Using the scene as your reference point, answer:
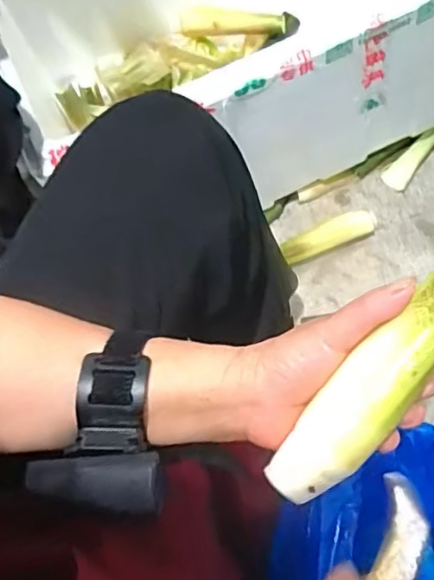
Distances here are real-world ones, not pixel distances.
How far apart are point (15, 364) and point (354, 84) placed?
58.0 cm

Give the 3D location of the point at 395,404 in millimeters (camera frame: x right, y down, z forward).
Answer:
(98, 61, 300)

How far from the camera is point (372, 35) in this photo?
66.3cm

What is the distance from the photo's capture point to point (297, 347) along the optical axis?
32.5 cm

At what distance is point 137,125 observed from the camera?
0.453 meters

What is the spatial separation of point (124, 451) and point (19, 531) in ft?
0.206

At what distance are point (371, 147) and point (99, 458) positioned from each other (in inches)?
27.67

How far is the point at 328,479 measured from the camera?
12.24 inches

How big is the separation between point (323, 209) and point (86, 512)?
71.1 centimetres

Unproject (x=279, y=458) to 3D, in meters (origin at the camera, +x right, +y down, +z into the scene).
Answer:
(0.039, 0.094, 0.331)

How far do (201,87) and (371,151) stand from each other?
0.353 m

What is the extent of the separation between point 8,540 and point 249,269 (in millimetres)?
254

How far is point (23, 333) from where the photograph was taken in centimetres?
34.7

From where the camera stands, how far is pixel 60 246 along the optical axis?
0.459 m

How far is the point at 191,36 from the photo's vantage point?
1021 millimetres

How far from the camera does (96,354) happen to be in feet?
1.130

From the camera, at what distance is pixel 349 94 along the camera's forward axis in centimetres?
74.6

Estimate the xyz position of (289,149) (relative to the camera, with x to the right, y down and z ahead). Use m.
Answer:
(0.109, -0.204, 0.808)
